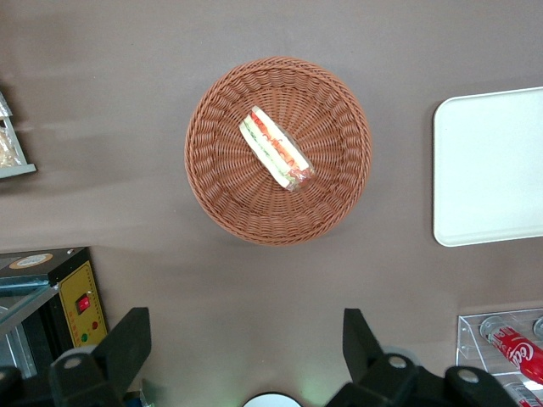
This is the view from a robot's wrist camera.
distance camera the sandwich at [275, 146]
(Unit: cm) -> 47.0cm
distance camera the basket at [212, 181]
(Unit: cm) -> 55.6cm
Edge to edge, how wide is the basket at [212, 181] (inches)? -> 11.4in
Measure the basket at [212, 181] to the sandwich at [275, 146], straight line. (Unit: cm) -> 14.3cm
